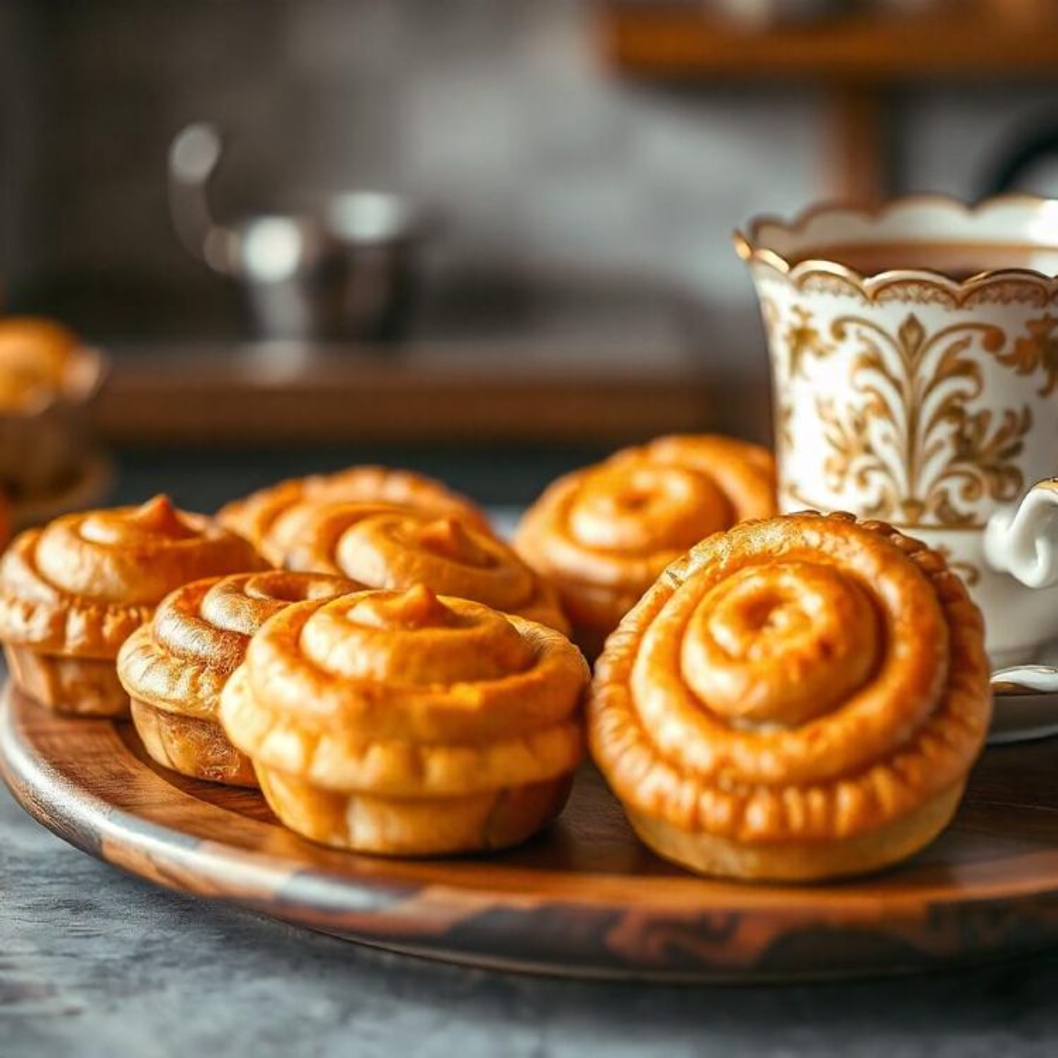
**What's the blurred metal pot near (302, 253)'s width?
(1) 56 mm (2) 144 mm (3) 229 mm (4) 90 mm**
4

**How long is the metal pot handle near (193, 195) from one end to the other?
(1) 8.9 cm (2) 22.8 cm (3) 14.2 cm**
1

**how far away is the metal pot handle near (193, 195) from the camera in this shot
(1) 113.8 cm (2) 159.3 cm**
2

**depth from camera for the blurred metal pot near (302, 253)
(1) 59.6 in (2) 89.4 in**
1

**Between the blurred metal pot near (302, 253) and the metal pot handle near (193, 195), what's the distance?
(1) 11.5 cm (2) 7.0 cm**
1

